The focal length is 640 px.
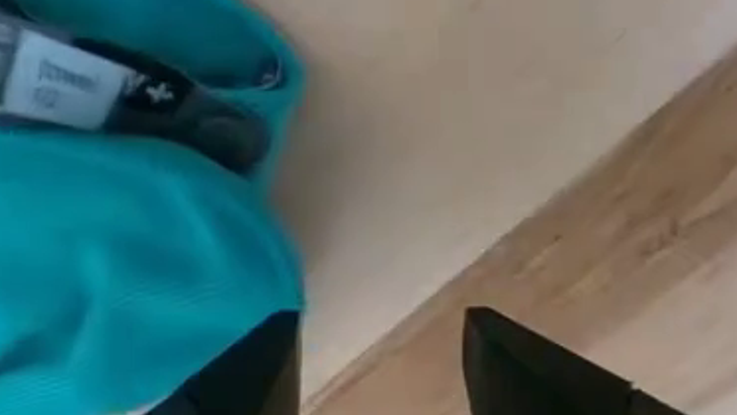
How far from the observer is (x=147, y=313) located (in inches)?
5.68

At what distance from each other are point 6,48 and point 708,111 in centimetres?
12.6

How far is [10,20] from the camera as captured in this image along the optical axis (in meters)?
0.104

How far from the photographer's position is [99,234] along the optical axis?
5.31 inches

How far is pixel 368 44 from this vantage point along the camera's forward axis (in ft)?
0.414

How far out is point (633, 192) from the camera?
0.430 ft

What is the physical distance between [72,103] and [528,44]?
0.277 feet

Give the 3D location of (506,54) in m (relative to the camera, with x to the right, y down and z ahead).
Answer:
(0.026, -0.029, 0.124)

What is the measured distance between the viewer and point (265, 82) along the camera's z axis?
12.6 cm

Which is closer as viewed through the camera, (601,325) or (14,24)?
(14,24)

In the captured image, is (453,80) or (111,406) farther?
(111,406)

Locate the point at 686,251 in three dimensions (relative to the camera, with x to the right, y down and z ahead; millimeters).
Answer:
(65, 9, 135)

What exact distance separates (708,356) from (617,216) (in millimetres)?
41

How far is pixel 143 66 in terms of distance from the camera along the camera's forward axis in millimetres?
113

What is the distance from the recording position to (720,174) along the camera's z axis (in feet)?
0.421

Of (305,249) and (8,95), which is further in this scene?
(305,249)

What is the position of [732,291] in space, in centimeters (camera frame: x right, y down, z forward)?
(7.6, 1.8, 13.7)

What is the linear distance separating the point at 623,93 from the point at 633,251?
3.4 centimetres

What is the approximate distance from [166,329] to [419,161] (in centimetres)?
7.0

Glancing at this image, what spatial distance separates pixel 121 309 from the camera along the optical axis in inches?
5.67

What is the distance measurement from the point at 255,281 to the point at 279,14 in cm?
5.5
